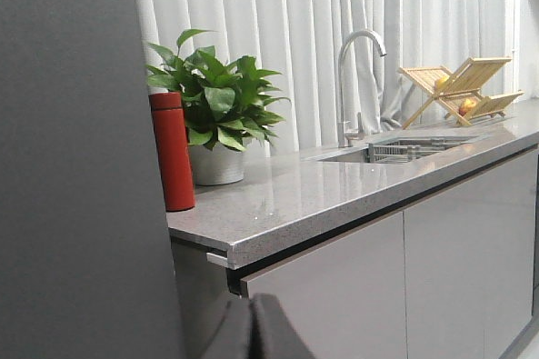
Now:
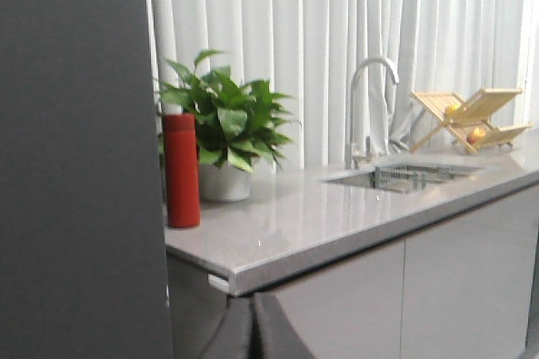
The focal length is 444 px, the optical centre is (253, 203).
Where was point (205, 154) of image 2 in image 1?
[195, 136]
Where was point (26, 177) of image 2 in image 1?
[6, 149]
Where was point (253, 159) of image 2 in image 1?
[244, 139]
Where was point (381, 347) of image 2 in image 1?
[386, 318]
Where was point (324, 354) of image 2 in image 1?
[329, 328]
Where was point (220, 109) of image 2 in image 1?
[207, 89]
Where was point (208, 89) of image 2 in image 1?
[194, 70]
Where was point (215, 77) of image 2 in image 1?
[200, 57]
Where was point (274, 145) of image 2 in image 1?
[264, 125]
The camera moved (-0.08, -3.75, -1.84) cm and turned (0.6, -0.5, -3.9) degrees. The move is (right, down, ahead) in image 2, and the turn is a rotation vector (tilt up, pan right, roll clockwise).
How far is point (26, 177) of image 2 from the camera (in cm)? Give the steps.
Match in image 1: (6, 149)
Lens distortion: small
Corrected for the turn = (6, 149) rotated by (-0.6, 0.5, 3.9) degrees = (15, 138)
Disparity in y = 138 - 177 = -39 px
Pixels from centre = 138 - 203 = -65 px
Depth = (focal length · move down - pixels from centre · move ahead) / disparity = (444 · (-3.75) - (-65) · (-1.84)) / (-39) = (-1665 - 119.6) / (-39) = -1784.6 / (-39) = 45.8 cm
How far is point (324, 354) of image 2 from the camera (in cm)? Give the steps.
Match in image 1: (329, 328)
Lens distortion: small
Corrected for the turn = (329, 328) rotated by (-0.6, 0.5, 3.9) degrees = (324, 338)
Disparity in y = 338 - 354 = -16 px
Pixels from centre = 338 - 203 = 135 px
Depth = (focal length · move down - pixels from centre · move ahead) / disparity = (444 · (-3.75) - 135 · (-1.84)) / (-16) = (-1665 - (-248.4)) / (-16) = -1416.6 / (-16) = 88.5 cm
